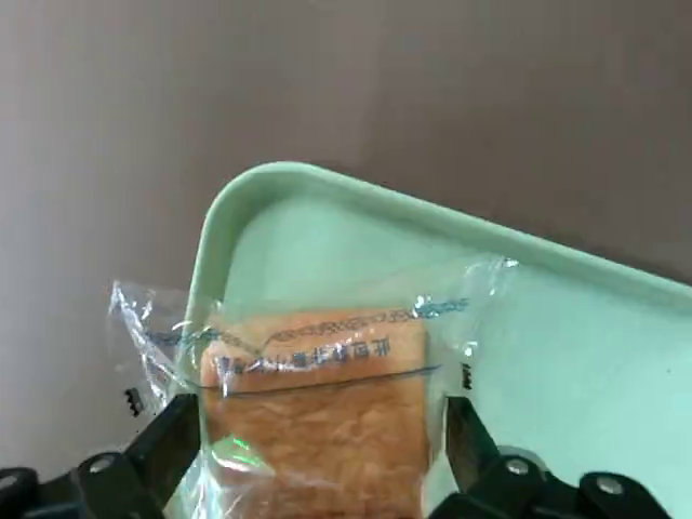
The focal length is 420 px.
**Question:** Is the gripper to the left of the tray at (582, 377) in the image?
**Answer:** Yes.

